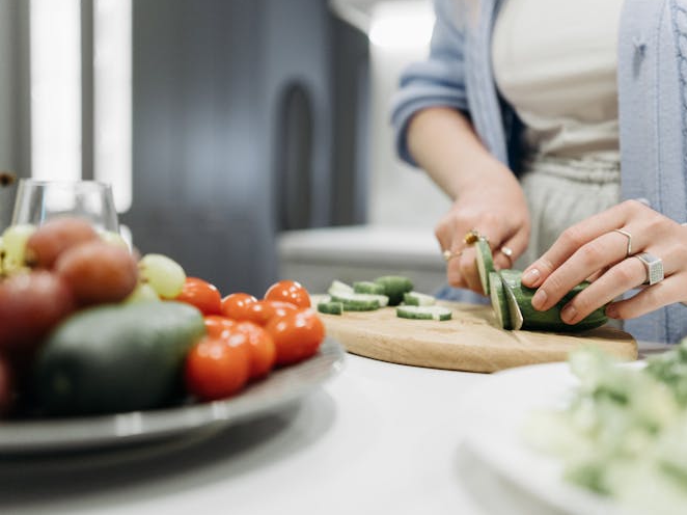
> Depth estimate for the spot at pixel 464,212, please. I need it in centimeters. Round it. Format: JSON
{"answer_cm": 98}
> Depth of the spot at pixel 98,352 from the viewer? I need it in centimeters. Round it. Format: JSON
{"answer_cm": 51}
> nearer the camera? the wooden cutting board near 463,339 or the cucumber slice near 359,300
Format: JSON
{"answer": "wooden cutting board"}
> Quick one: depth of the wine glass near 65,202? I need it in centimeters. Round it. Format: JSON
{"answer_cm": 82}
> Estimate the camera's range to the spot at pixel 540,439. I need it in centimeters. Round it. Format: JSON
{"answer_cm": 52}
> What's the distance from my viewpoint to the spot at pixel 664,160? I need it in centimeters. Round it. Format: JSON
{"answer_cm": 92}
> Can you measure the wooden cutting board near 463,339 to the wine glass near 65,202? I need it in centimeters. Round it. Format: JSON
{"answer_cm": 33}
